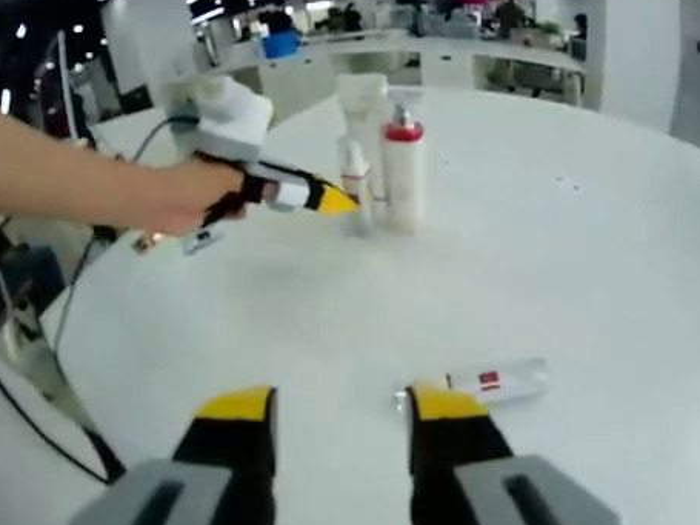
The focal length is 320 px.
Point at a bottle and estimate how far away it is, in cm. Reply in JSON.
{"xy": [403, 145], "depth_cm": 31.8}
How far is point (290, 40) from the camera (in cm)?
259.2
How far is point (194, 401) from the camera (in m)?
0.249
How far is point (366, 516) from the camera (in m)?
0.162
